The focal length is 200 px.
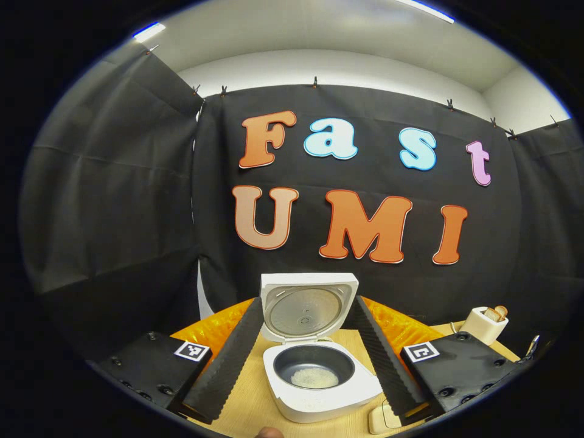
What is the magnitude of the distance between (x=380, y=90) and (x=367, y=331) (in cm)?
110.1

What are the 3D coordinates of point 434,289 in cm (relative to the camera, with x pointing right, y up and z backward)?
(65.1, -37.0, -66.4)

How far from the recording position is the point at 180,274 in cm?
78.0

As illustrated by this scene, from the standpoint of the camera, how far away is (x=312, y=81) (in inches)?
31.48

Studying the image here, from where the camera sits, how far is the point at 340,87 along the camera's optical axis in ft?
2.468

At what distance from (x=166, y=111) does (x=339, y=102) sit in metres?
0.818

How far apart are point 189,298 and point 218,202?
23.25 inches

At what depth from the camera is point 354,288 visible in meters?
0.406

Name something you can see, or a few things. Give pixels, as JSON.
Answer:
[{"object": "white rice cooker", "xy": [319, 399]}, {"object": "toaster", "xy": [483, 324]}]

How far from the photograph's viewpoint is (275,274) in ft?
1.326

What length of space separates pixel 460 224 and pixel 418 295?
0.422 metres

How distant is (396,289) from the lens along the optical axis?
0.709 metres

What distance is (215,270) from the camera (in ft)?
3.104

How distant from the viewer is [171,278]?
2.341ft

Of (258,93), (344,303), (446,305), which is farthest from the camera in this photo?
(258,93)

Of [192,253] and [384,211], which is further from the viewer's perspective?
[192,253]

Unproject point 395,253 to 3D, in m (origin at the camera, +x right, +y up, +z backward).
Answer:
(0.421, -0.164, -0.707)

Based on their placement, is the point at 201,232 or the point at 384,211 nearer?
the point at 384,211
